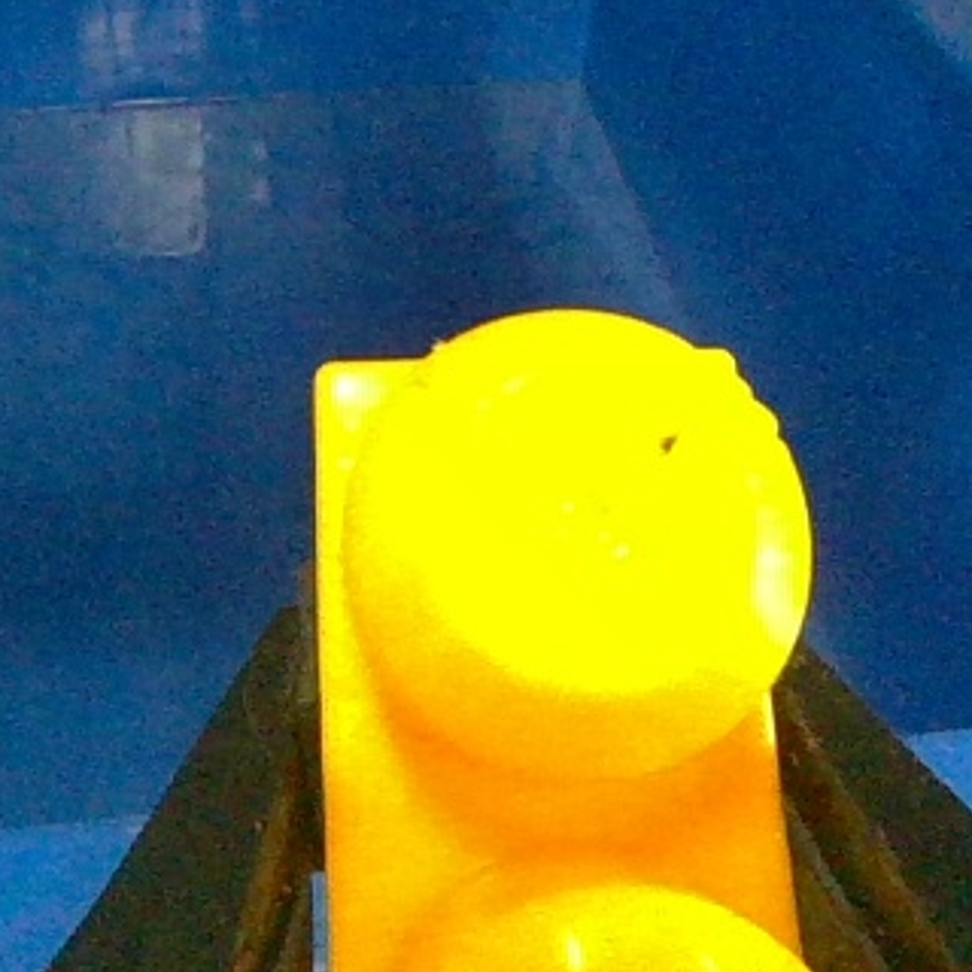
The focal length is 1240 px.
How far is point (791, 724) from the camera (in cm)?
8.5
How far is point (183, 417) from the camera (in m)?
0.443
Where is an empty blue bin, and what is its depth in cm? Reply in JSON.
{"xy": [198, 262], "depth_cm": 50.8}
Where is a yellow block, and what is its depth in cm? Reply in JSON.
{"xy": [566, 684], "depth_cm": 6.5}
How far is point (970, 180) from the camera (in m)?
0.275
